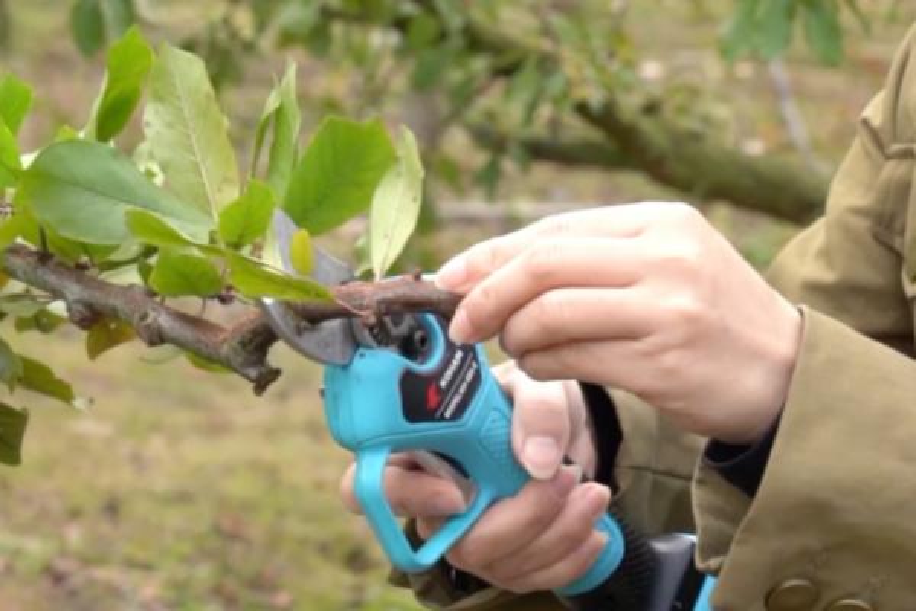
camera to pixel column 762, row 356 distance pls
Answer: 113.2 cm.
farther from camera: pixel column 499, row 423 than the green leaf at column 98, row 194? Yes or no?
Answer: Yes.
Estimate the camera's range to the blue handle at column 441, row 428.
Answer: 120.5 cm.
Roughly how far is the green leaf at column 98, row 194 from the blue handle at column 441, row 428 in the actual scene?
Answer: 21.9 cm.
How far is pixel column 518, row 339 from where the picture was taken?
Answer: 110.6 cm.
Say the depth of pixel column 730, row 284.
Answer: 111.1 cm.
